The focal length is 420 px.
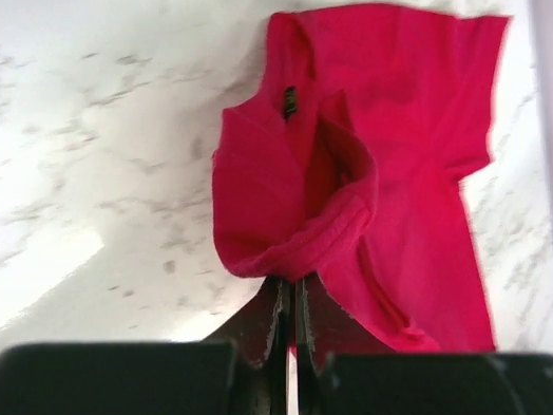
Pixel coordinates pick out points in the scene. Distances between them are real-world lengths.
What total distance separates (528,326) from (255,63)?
0.662 m

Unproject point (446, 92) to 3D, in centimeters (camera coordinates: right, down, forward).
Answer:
(17.0, -11.5, 40.7)

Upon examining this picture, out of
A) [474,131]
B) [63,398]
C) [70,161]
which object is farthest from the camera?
[474,131]

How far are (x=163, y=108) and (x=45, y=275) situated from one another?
12.9 centimetres

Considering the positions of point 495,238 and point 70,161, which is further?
point 495,238

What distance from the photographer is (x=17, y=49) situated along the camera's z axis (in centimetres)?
23.1

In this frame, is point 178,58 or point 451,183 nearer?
point 178,58

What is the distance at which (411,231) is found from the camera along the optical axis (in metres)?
0.416

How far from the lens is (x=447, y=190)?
446mm

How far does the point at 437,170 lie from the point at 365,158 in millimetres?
223

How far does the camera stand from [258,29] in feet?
0.985

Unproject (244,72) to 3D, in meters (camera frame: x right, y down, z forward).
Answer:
(-0.023, -0.097, 0.302)

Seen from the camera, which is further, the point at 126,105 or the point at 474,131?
the point at 474,131

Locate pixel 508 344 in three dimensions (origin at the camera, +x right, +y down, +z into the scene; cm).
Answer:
(38.4, 22.7, 65.5)

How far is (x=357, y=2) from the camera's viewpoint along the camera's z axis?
0.339 metres

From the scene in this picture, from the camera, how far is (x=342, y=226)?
151 millimetres

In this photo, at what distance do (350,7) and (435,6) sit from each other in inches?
4.26

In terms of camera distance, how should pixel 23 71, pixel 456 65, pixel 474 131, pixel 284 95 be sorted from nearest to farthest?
pixel 23 71, pixel 284 95, pixel 456 65, pixel 474 131

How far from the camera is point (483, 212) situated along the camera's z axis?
51.5 centimetres

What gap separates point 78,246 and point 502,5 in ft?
1.561

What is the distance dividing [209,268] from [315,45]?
0.619 feet

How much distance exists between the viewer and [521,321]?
0.662m

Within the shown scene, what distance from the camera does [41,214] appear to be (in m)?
0.256
